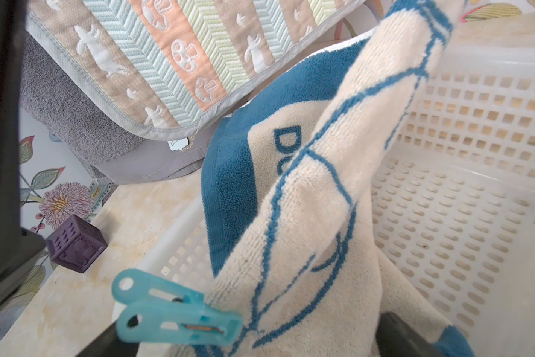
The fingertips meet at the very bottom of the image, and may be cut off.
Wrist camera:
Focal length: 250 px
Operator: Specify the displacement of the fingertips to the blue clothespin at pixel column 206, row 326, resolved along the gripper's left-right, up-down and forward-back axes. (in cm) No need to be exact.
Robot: left by 2 centimeters, up by 0 centimeters and forward by 0 centimeters
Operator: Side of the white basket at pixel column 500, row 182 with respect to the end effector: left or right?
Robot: right
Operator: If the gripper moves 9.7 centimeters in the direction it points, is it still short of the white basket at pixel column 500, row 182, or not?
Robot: yes
